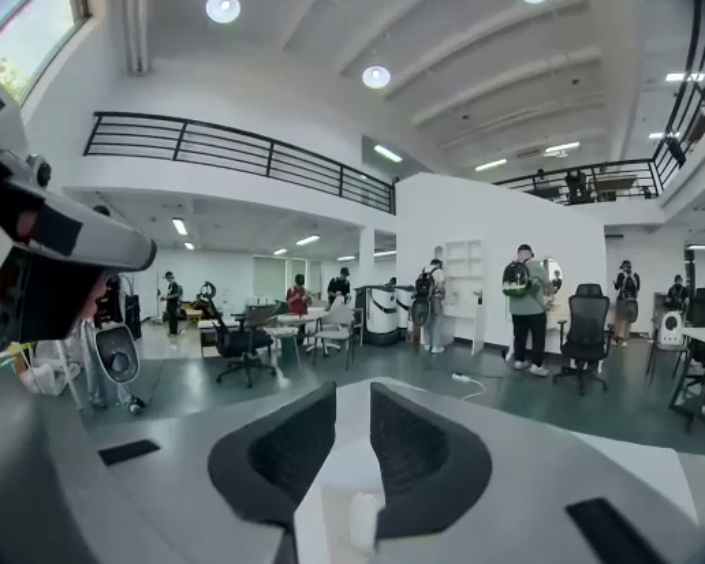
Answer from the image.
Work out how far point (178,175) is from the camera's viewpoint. Close to 82.5 in.
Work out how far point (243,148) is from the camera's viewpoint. Close to 108.8 in.
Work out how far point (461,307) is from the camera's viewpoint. Close to 127.1 in.
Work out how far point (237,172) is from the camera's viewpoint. Close to 101.3 in.
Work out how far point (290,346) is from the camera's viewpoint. Close to 101.0 in.
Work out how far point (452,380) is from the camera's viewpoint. Close to 80.3 in.
